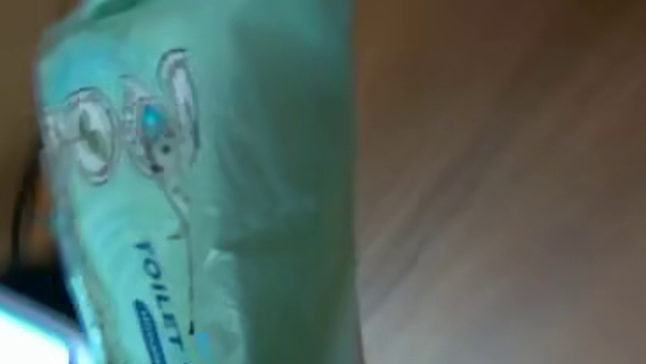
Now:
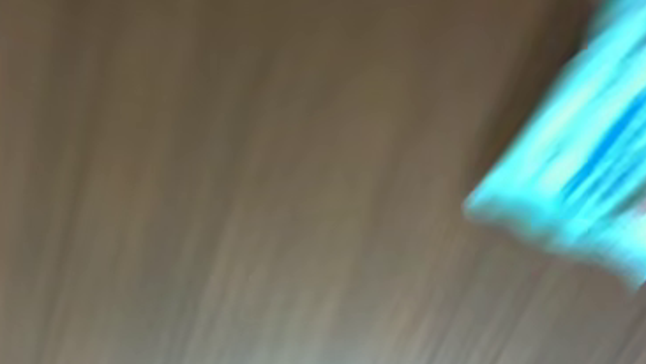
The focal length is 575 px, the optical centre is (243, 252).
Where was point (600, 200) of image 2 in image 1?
out of view
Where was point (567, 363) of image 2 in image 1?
out of view
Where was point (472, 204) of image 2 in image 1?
out of view
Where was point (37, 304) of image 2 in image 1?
out of view
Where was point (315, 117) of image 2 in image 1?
out of view
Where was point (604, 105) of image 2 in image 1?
out of view
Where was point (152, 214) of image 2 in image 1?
out of view
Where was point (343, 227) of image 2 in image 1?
out of view
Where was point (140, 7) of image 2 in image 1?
out of view
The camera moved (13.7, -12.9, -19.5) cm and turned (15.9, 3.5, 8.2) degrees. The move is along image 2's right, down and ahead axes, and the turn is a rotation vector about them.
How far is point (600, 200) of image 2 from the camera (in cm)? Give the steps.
Match in image 1: out of view, so can't triangulate
Depth ≈ 23.9 cm
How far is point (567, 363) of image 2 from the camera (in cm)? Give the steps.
Match in image 1: out of view, so can't triangulate
Depth ≈ 27.2 cm
